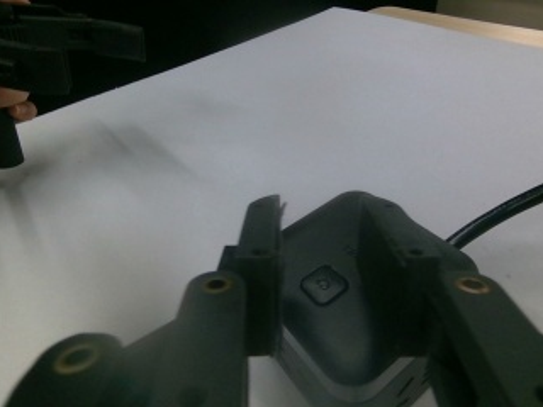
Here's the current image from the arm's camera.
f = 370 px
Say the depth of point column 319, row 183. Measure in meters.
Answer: about 0.243 metres
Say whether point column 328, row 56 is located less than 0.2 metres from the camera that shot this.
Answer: no
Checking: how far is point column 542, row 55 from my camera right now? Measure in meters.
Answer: about 0.325 metres
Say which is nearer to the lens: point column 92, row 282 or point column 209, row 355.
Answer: point column 209, row 355
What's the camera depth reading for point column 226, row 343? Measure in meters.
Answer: about 0.058 metres
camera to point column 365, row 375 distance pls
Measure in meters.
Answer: about 0.093 metres
